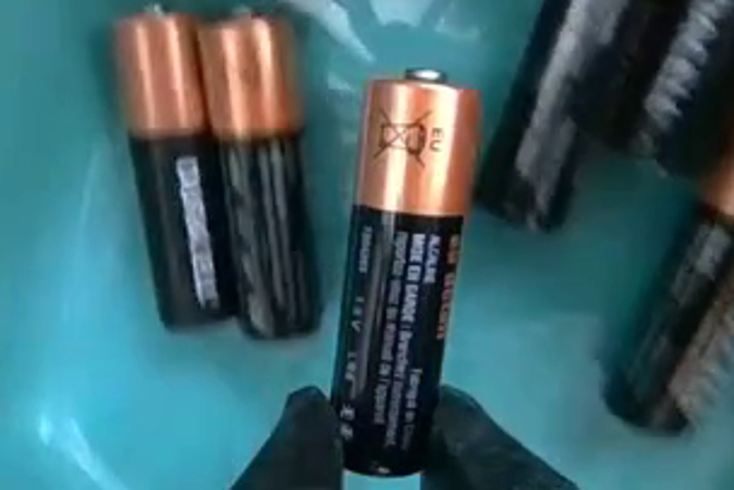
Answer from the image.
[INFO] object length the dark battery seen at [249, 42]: 50 millimeters
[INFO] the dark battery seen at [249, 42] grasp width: 12 millimeters
